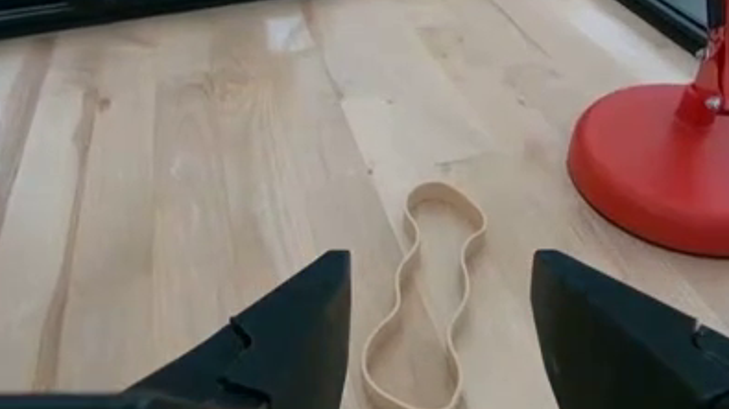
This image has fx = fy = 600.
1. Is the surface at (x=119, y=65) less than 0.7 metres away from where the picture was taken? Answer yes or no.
Yes
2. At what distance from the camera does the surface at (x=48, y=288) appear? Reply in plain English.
The depth is 0.338 metres.
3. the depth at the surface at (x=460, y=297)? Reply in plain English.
Depth: 0.317 metres.
